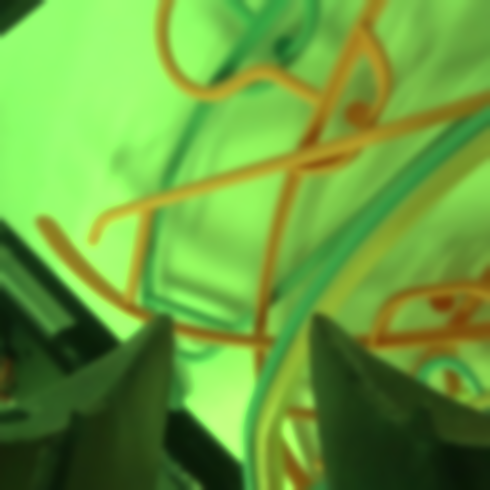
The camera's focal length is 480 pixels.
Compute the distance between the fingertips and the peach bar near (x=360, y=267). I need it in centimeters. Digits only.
5.3

